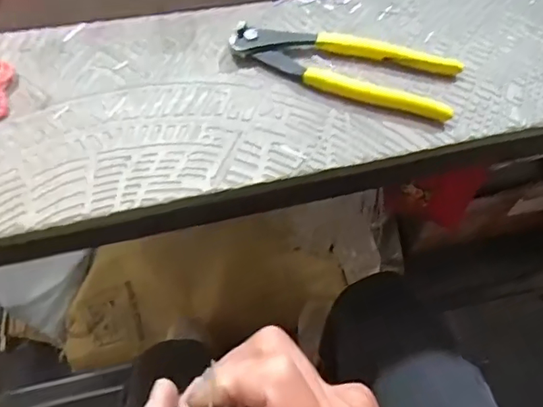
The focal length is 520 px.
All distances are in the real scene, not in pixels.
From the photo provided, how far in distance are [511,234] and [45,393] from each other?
0.98m

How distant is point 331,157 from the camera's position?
34.6 centimetres

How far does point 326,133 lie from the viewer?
1.168ft

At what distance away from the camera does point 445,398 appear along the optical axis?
1.483ft

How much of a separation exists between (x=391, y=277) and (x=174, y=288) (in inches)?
23.63

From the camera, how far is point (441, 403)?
453 millimetres

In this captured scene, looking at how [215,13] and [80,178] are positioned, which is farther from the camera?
[215,13]

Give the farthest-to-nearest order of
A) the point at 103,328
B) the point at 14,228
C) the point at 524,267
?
the point at 524,267 → the point at 103,328 → the point at 14,228

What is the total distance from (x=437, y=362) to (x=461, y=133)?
221 millimetres

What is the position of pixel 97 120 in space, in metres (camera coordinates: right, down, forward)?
(-0.121, -0.057, 0.364)

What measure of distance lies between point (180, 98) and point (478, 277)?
1.05m

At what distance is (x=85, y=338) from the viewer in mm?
1014

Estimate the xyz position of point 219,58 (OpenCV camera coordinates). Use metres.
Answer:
(-0.039, -0.109, 0.391)

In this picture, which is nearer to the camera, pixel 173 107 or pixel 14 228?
pixel 14 228

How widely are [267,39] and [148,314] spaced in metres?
0.77

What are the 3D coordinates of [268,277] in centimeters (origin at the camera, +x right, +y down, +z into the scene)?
(-0.6, 15.2, 106.3)

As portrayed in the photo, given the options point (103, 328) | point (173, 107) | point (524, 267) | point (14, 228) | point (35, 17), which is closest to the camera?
point (14, 228)

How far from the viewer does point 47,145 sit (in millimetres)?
357

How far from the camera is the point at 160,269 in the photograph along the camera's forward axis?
1.04 meters

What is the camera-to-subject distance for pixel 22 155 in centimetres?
35.4

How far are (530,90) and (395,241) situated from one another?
798 millimetres

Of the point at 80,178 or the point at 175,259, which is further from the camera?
the point at 175,259

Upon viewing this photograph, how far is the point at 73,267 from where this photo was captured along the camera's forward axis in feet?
3.39
